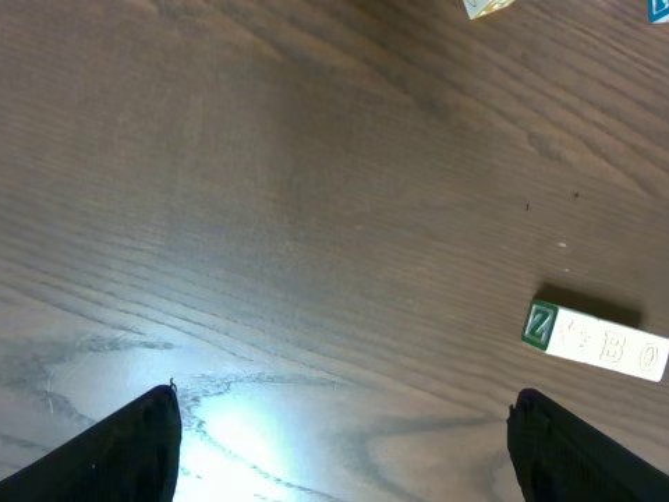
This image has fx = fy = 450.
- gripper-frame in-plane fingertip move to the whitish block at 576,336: Right: 14.5 centimetres, down: 10.0 centimetres.
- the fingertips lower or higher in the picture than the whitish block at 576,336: Lower.
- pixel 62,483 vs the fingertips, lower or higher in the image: Lower.
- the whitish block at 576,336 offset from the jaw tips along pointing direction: 16.0 centimetres.
